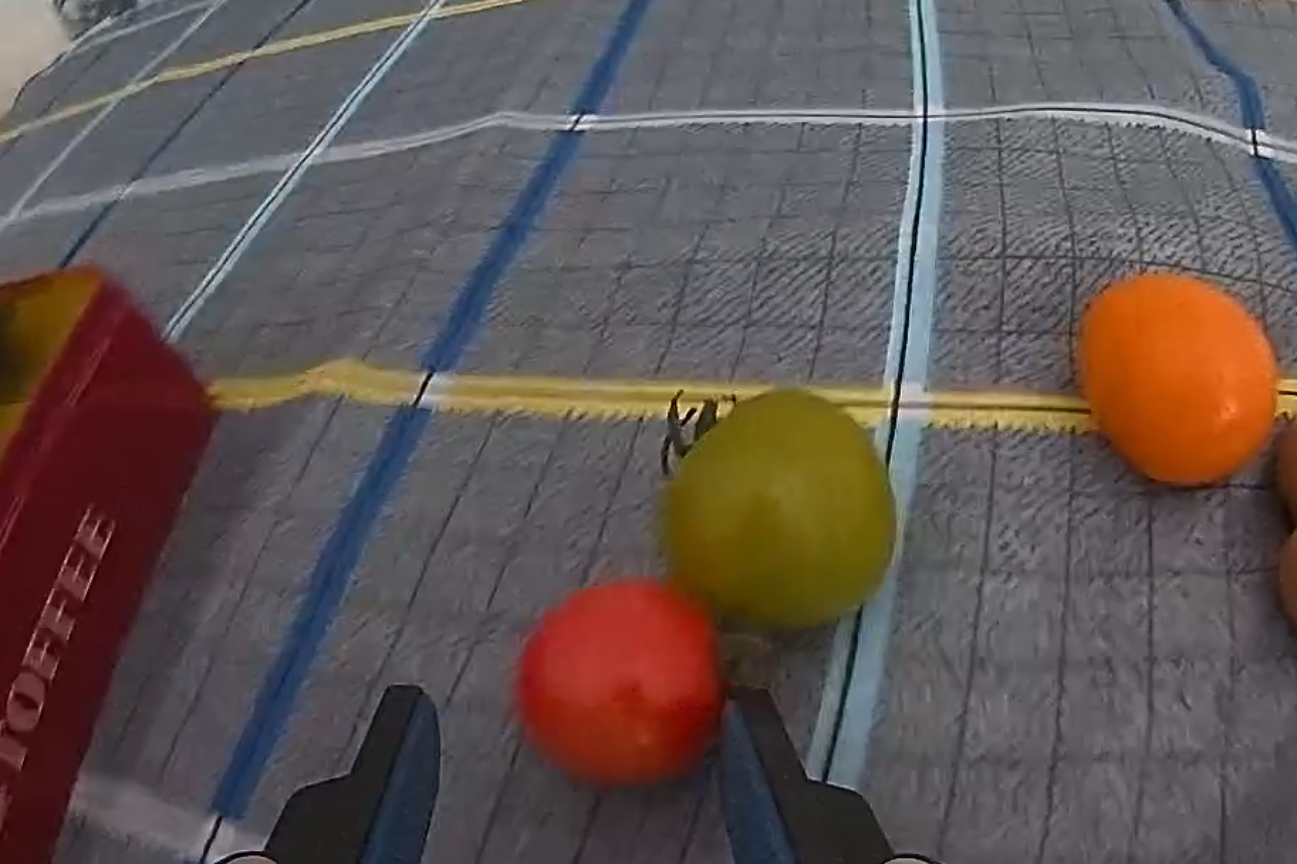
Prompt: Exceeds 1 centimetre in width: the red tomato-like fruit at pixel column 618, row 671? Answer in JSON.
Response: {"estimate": true}

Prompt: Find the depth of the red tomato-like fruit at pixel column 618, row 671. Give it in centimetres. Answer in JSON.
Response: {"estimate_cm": 11.9}

